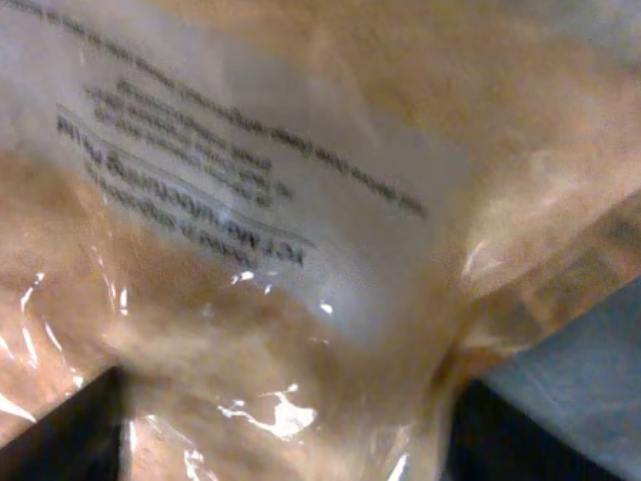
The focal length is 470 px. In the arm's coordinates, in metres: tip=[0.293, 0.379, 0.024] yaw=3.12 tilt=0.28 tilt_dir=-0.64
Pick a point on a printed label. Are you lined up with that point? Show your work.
Printed label: pixel (224, 147)
Going straight down, the gripper lands at: (280, 388)
Error right in the picture ≈ -0.004 m
Error up in the picture ≈ 0.051 m
Picture right, in the arm's axes = (cos(yaw), sin(yaw)) = (cos(3.12), sin(3.12)) = (-1.000, 0.022)
Picture up, in the arm's axes = (-sin(yaw), cos(yaw)) = (-0.022, -1.000)
Move = error right × picture right + error up × picture up = -0.004 × (-1.000, 0.022) + 0.051 × (-0.022, -1.000) = (0.003, -0.051) m
New position = tip + move = (0.293, 0.379) + (0.003, -0.051) = (0.296, 0.328) m
Length of the move = √(0.003² + (-0.051)²) = 0.051 m
Lined up (within 0.02 m)? 0.051 ≥ 0.02, so no
